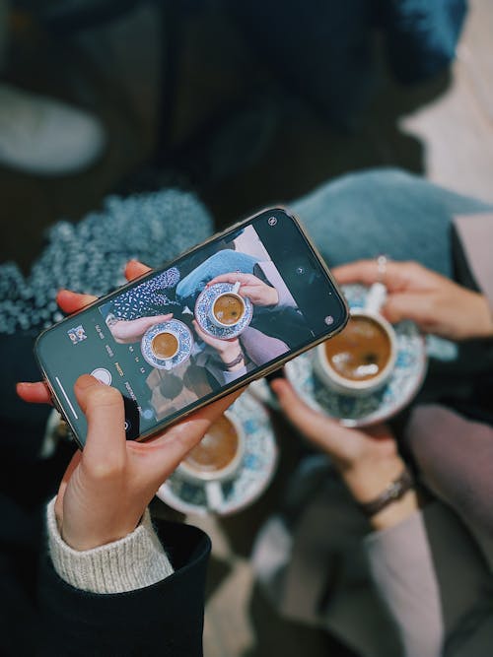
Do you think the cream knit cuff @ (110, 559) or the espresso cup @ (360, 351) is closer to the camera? The cream knit cuff.
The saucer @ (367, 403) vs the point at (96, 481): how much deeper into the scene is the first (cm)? About 17.2 centimeters.
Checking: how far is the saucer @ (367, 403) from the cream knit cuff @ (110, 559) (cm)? About 23.4 centimeters.
